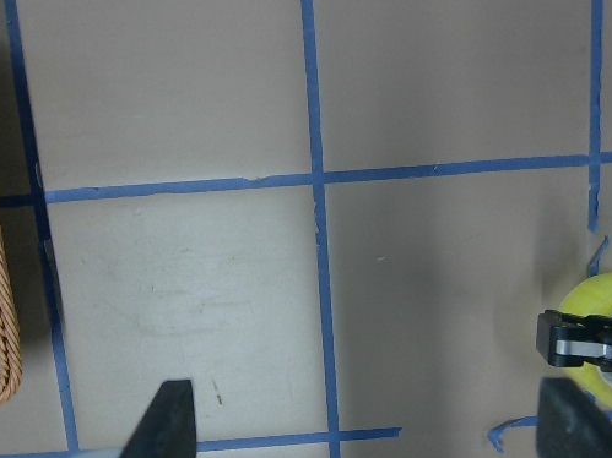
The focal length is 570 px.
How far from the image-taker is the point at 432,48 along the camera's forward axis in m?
0.47

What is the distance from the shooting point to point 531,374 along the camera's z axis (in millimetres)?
514

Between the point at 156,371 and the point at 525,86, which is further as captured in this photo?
the point at 156,371

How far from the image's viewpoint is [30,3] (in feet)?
1.55

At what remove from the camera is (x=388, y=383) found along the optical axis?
0.52m

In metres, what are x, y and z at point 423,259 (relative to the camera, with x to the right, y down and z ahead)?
(0.103, 0.026, 0.499)

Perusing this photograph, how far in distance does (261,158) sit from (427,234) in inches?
6.16

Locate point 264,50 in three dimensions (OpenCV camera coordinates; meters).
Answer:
(-0.034, -0.145, 0.476)

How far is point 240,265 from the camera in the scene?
19.71 inches

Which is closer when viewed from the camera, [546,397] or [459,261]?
[546,397]

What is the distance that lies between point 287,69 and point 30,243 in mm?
264

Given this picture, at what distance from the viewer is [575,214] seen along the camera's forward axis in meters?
0.49

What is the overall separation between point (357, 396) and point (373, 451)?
0.06 m

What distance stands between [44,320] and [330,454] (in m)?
0.28

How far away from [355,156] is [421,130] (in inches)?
2.35

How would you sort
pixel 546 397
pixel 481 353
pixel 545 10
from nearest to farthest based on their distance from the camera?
pixel 546 397 < pixel 545 10 < pixel 481 353

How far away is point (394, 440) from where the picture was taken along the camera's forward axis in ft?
1.72

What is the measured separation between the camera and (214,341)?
0.51 metres

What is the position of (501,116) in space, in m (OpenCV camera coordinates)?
(0.164, -0.094, 0.482)

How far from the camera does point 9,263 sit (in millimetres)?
500

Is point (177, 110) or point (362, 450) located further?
point (362, 450)

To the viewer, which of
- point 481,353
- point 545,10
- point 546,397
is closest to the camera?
point 546,397

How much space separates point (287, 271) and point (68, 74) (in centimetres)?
24.2
